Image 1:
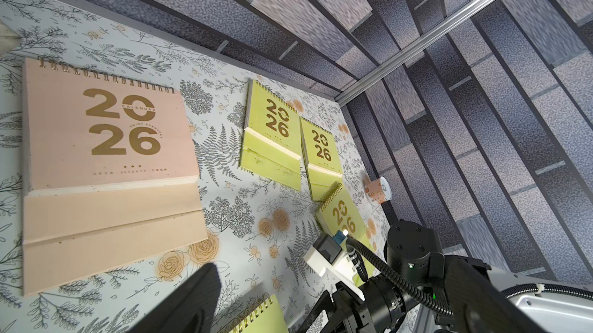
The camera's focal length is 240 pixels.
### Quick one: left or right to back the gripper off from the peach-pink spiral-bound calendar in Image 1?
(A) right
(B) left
A

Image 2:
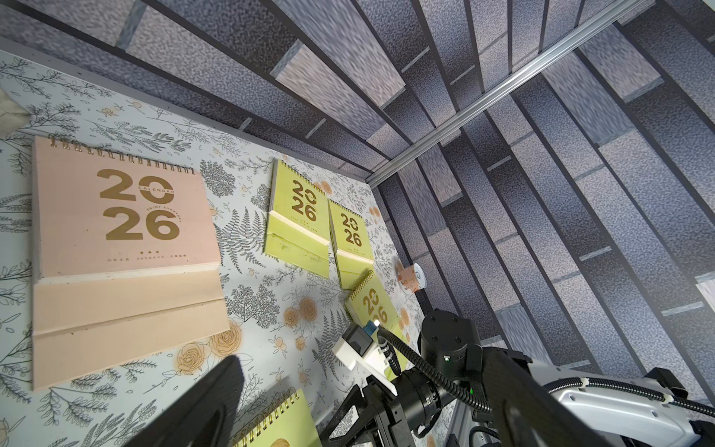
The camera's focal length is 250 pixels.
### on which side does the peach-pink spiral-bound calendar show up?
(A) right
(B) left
B

